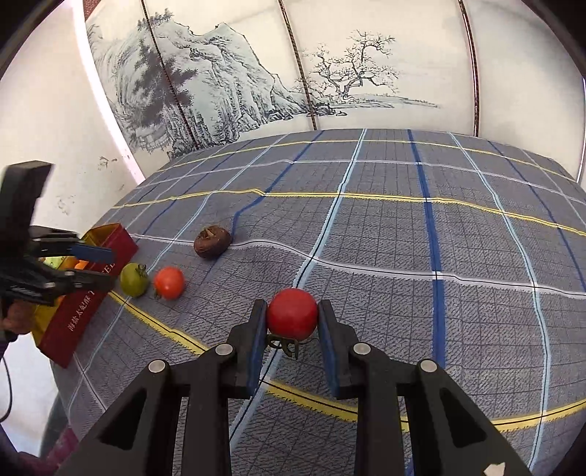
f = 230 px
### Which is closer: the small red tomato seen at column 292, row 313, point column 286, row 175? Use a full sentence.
Between the small red tomato seen at column 292, row 313 and point column 286, row 175, the lens is nearest to the small red tomato seen at column 292, row 313.

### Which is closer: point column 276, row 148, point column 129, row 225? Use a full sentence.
Between point column 276, row 148 and point column 129, row 225, the lens is nearest to point column 129, row 225.

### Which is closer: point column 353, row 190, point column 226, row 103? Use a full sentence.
Between point column 353, row 190 and point column 226, row 103, the lens is nearest to point column 353, row 190.

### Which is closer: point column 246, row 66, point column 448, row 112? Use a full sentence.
Between point column 246, row 66 and point column 448, row 112, the lens is nearest to point column 448, row 112.

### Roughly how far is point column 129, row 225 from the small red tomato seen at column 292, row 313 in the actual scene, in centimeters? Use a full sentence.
The 3D distance between point column 129, row 225 and the small red tomato seen at column 292, row 313 comes to 44.9 centimetres.

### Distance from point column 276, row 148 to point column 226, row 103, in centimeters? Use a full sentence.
From point column 226, row 103 to point column 276, row 148 it is 38.2 centimetres.

